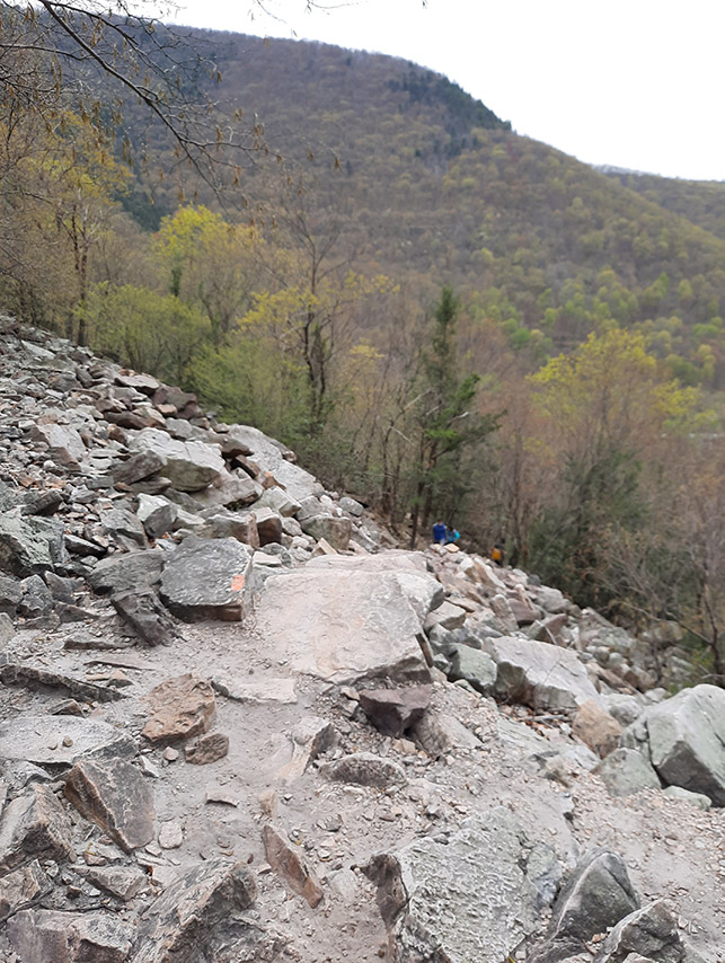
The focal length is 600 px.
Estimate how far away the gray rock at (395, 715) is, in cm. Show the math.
Edges: (359, 702), (430, 702)
Physical size: about 38.8 cm
Size in the image = 430 - 359 = 71 px
Depth = focal length * physical size / size in the image = 600 * 38.8 / 71 = 327.9 cm
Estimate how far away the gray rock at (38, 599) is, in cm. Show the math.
Edges: (35, 575), (35, 618)
Physical size: about 26.0 cm
Size in the image = 618 - 575 = 43 px
Depth = focal length * physical size / size in the image = 600 * 26.0 / 43 = 362.8 cm
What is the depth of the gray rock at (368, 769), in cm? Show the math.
Edges: (322, 765), (405, 778)
Physical size: about 38.6 cm
Size in the image = sqrt((405 - 322)^2 + (778 - 765)^2) = 84 px
Depth = focal length * physical size / size in the image = 600 * 38.6 / 84 = 275.7 cm
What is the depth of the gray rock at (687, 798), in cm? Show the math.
Edges: (663, 790), (711, 805)
Physical size: about 29.5 cm
Size in the image = sqrt((711 - 663)^2 + (805 - 790)^2) = 50 px
Depth = focal length * physical size / size in the image = 600 * 29.5 / 50 = 354.0 cm
